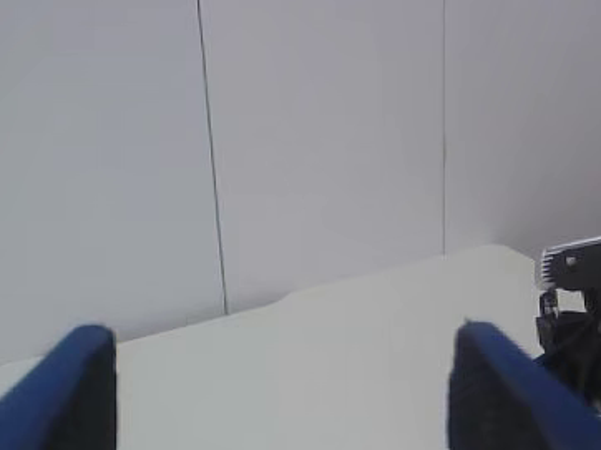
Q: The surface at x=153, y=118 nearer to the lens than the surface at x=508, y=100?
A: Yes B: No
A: A: Yes
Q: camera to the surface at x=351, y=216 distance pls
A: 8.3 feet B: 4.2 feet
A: B: 4.2 feet
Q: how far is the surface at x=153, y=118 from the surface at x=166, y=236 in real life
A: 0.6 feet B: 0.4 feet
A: A: 0.6 feet
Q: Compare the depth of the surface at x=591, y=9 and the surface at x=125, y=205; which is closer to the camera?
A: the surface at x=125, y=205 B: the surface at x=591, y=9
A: A: the surface at x=125, y=205
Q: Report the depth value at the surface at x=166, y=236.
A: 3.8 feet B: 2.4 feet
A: A: 3.8 feet
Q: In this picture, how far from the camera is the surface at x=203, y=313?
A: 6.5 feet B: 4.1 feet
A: B: 4.1 feet
